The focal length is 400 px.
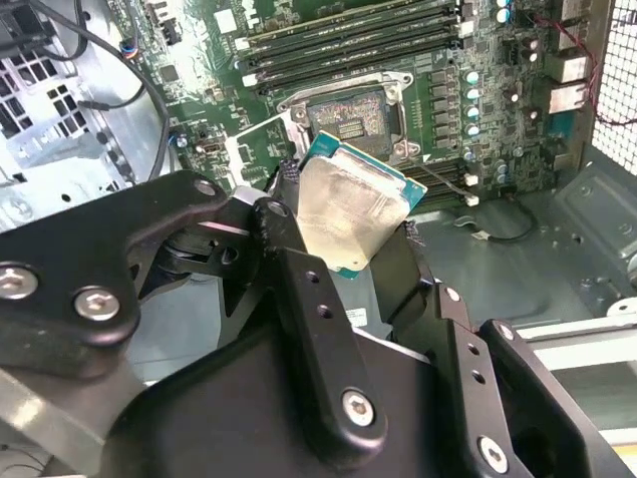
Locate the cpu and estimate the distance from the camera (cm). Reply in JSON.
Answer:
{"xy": [351, 213], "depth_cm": 14.7}

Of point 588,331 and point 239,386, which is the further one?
point 588,331

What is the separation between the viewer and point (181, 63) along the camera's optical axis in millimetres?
285

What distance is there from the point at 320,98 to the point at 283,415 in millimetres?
268

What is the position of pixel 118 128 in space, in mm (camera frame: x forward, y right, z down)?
(328, -166, -92)

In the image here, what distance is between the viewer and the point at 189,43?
0.907 ft

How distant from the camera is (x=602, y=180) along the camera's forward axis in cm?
26.2

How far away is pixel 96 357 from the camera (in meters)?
0.058

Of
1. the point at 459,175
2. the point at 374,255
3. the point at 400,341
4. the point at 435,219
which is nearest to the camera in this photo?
the point at 400,341

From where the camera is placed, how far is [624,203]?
0.787 ft

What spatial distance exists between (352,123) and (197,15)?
0.432ft

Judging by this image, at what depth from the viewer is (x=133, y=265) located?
0.081m

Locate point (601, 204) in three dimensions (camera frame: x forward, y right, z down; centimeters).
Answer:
(25.3, 18.1, -2.2)

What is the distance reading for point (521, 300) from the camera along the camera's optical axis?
0.841 feet

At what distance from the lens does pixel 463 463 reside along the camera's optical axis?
0.208ft

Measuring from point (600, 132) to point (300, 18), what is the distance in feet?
0.711

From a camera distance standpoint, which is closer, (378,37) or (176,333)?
(378,37)
